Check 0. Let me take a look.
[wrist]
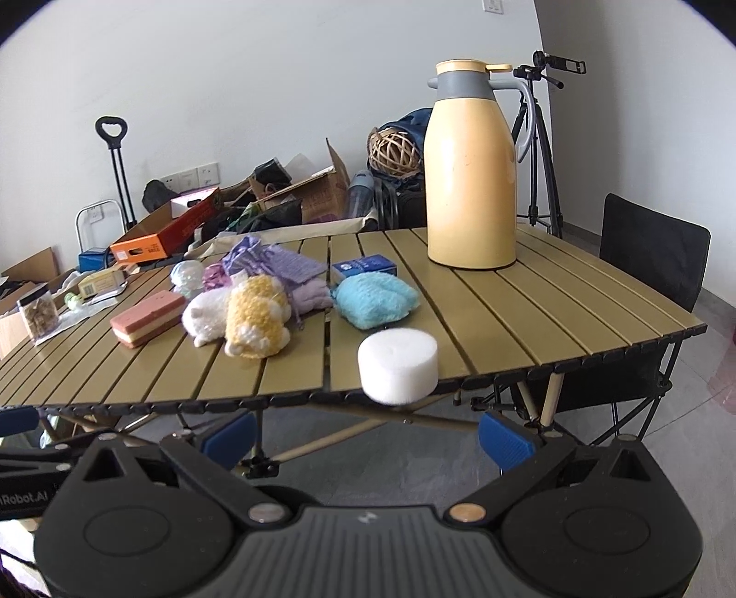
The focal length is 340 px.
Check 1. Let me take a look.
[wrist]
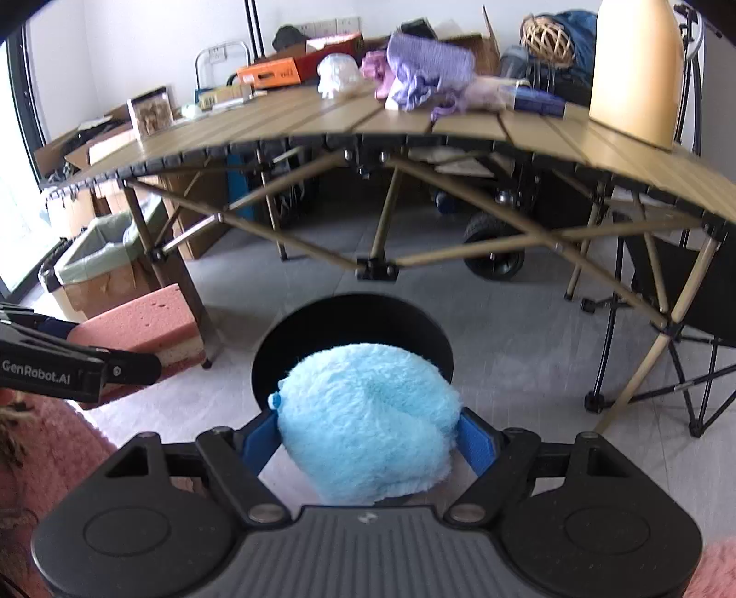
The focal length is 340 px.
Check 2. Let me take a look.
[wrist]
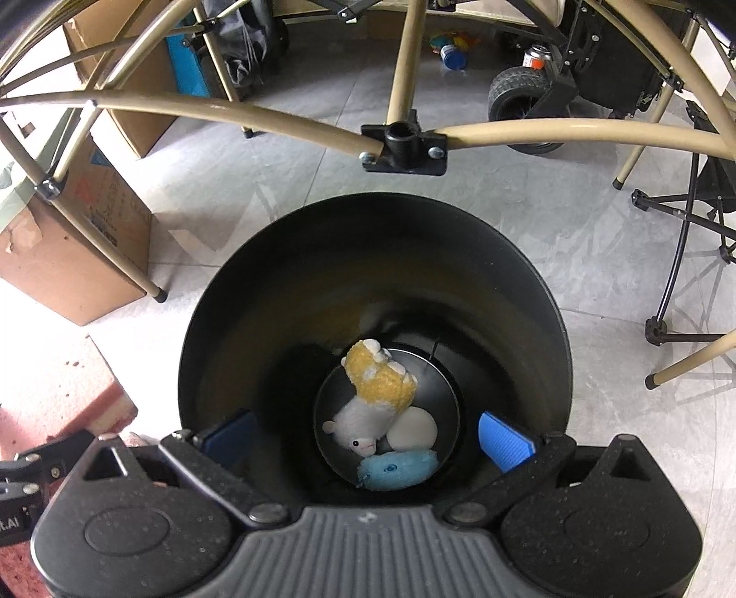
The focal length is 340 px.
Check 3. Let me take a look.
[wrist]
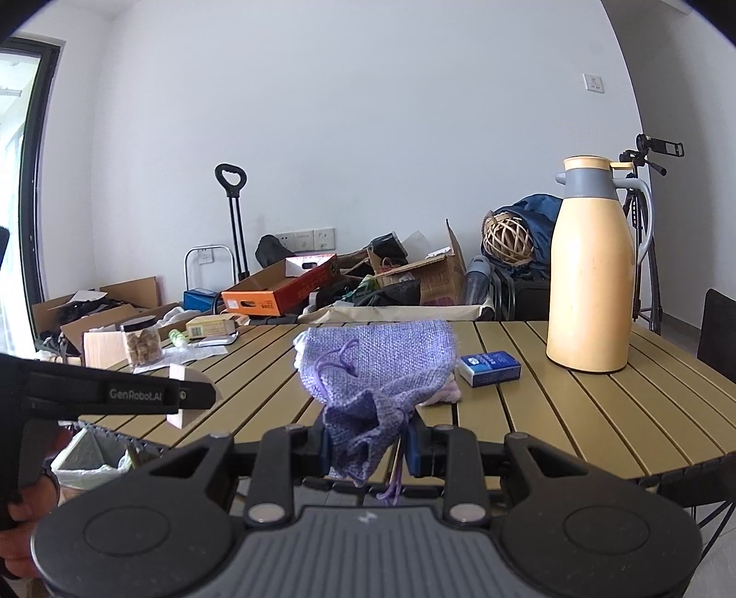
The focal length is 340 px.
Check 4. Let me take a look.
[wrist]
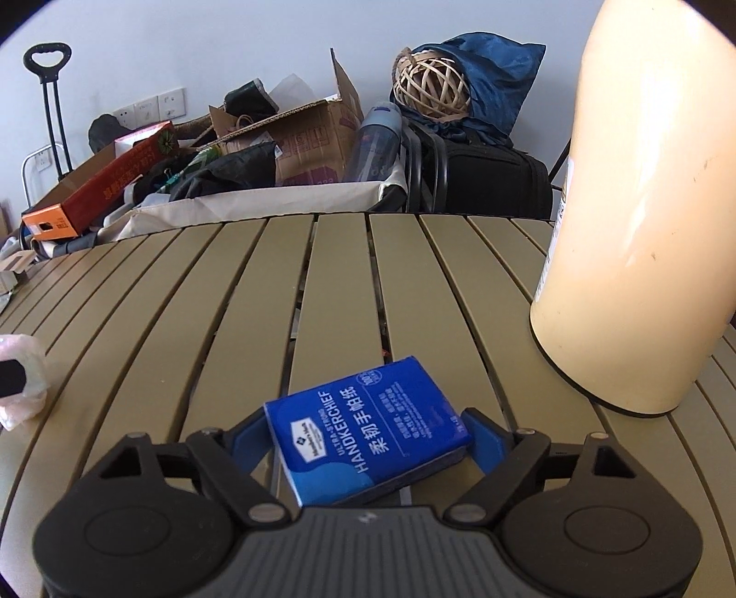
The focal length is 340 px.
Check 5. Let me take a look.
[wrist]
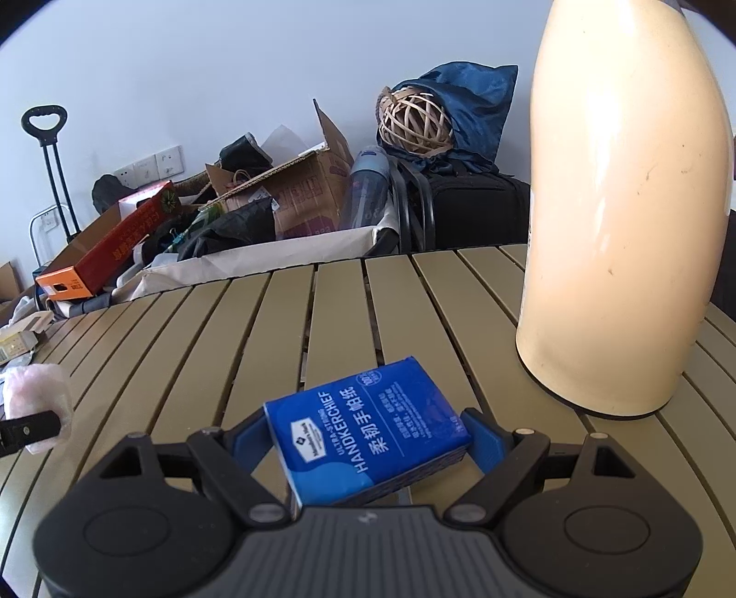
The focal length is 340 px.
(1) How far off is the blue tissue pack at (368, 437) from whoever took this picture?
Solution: 117 millimeters
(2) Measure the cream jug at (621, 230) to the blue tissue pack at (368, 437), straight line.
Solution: 149 millimeters
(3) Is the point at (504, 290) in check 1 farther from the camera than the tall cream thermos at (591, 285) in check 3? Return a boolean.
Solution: true
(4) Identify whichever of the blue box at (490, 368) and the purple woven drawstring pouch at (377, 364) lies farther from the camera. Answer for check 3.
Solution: the blue box
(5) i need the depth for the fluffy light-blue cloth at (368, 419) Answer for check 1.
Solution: 115 millimeters
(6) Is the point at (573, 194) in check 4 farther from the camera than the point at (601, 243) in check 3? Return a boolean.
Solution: false
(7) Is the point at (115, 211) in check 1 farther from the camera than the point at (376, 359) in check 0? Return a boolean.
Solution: true
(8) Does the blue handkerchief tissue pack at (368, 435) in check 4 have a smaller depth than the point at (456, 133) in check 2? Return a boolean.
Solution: true
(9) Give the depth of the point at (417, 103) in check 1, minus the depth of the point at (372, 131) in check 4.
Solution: -223 millimeters
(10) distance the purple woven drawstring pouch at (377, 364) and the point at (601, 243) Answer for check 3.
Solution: 417 millimeters
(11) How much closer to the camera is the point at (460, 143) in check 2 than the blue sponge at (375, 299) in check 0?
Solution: 175 millimeters
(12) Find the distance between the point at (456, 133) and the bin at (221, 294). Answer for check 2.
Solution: 170 millimeters
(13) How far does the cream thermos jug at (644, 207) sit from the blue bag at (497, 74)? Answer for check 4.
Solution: 707 millimeters
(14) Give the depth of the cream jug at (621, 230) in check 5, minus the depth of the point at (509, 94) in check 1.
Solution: -189 millimeters
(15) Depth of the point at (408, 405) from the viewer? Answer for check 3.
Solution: 123 millimeters
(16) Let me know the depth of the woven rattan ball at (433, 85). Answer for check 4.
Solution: 621 millimeters
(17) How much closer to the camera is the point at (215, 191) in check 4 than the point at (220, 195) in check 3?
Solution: 968 millimeters
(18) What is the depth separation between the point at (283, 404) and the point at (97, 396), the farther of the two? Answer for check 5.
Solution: 128 millimeters
